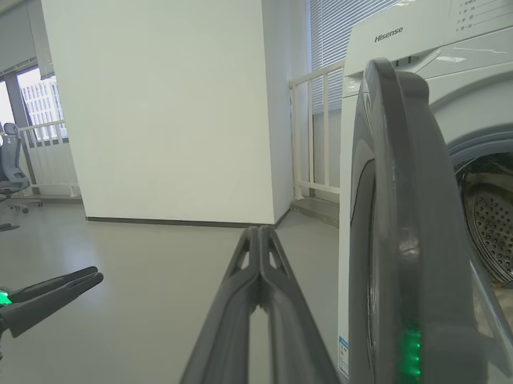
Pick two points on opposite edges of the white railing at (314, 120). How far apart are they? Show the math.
Real span ≈ 71.7 cm
Edge pixels: (312, 188), (316, 70)
Span in pixels = √((316 − 312)² + (188 − 70)²) = 118 px
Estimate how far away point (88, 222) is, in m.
2.070
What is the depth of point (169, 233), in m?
1.742
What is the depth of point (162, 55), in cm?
155.1
